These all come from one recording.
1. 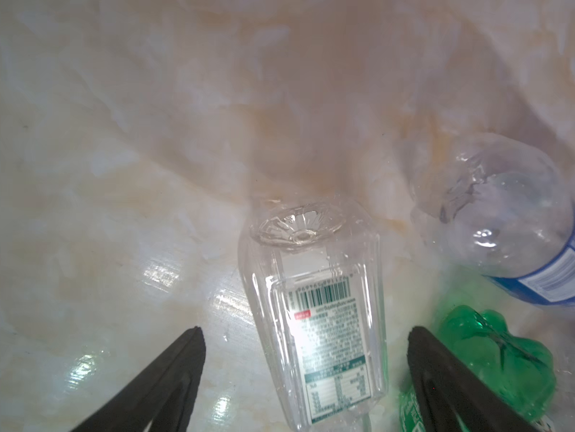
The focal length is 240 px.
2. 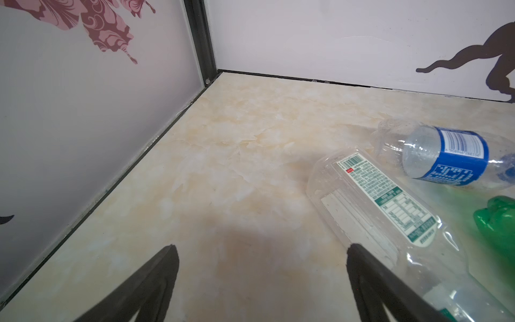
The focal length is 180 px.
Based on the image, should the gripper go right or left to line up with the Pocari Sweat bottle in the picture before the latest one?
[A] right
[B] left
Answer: [A] right
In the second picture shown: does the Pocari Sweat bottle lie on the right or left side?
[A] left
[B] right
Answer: [B] right
